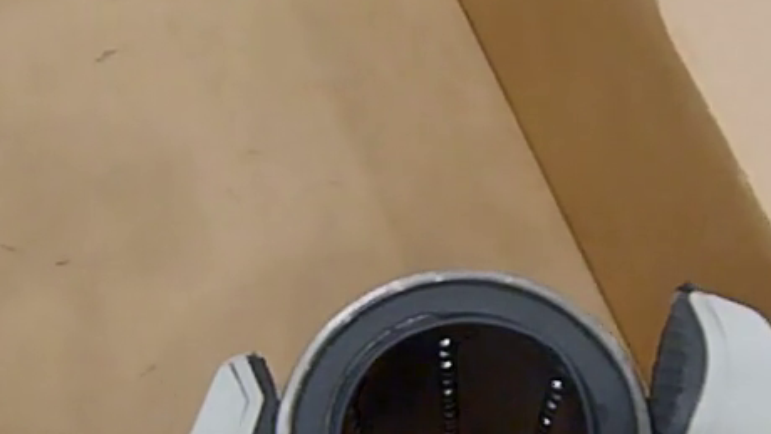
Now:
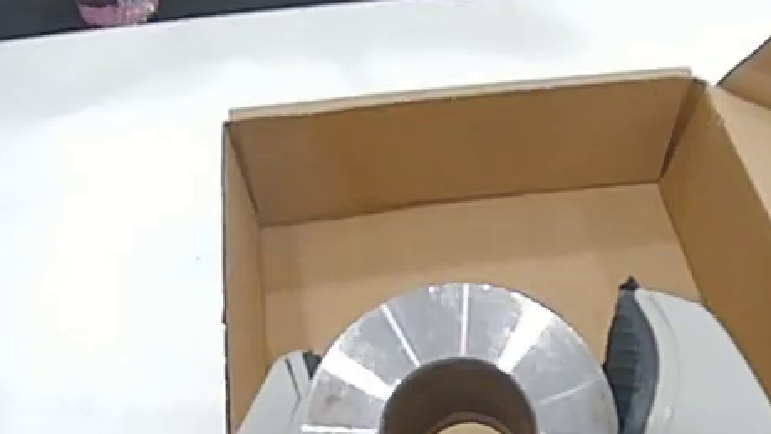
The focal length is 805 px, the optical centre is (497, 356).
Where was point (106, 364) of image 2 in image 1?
out of view
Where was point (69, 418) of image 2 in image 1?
out of view
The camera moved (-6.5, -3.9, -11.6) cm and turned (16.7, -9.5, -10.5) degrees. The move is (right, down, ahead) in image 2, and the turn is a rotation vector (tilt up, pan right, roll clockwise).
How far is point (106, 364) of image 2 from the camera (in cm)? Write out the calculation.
Same point in image 1: out of view, so can't triangulate
Estimated depth ≈ 35.3 cm
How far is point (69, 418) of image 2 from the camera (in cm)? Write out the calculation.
Same point in image 1: out of view, so can't triangulate
Estimated depth ≈ 33.9 cm
